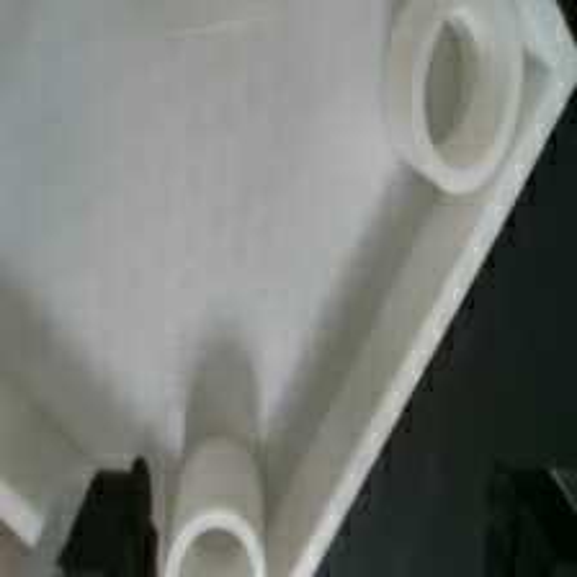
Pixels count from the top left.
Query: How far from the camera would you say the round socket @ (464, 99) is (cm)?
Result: 13.1 cm
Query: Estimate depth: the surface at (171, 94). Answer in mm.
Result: 128 mm
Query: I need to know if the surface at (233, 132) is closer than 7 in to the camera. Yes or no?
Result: Yes
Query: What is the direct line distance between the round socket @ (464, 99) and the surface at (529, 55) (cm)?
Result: 1.9 cm
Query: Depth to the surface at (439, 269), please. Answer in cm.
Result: 12.8 cm
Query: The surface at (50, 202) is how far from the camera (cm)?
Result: 12.9 cm
